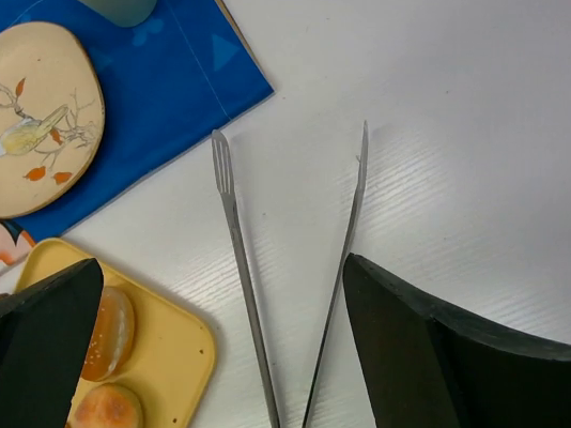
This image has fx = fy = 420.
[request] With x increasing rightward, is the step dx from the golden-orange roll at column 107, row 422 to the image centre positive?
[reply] yes
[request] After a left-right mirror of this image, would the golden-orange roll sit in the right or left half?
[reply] right
